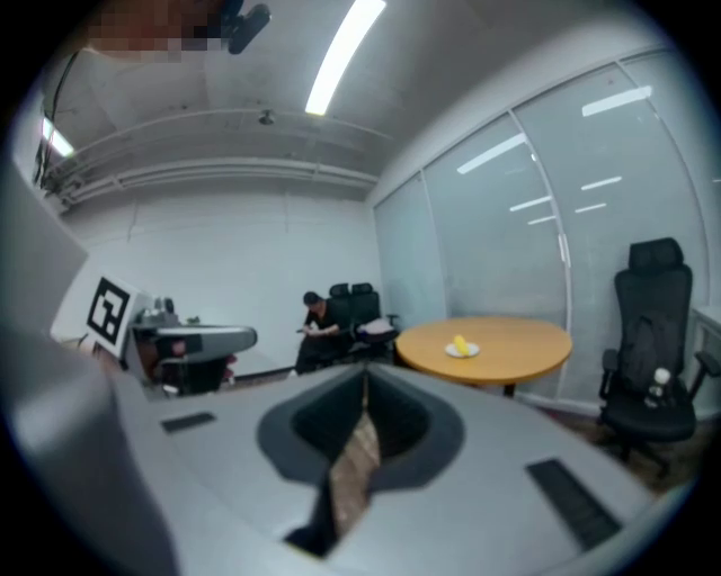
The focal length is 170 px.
The camera's distance to the spot at pixel <277, 228> comes out to 7.5 ft.
Weighing the spot at pixel <331, 161> against the spot at pixel <238, 317> for camera distance, the nearer is the spot at pixel <238, 317>.
Looking at the spot at pixel <328, 320> and the spot at pixel <279, 203>, what sits nearer the lens is the spot at pixel <328, 320>.
The depth at the spot at pixel <264, 230> is 7.2 ft.
The z-distance from the camera to the spot at pixel <491, 293> is 4.0 ft.
Measured in 3D, the distance from the spot at pixel <264, 230> to the spot at pixel <491, 293> is 9.3 ft.
